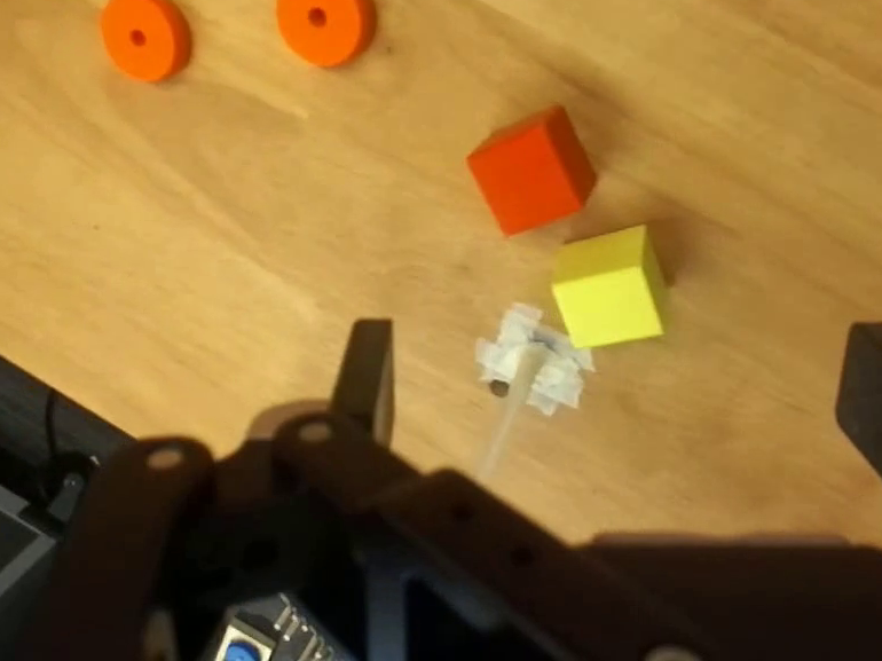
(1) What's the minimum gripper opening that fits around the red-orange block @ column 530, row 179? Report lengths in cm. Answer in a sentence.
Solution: To grasp the red-orange block @ column 530, row 179, the gripper must open about 4.0 cm.
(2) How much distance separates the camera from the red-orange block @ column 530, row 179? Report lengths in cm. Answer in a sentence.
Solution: Along the camera's viewing axis, the red-orange block @ column 530, row 179 is 28.9 cm out.
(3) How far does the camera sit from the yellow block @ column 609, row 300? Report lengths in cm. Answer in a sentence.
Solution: The yellow block @ column 609, row 300 lies at roughly 29.9 cm from the camera.
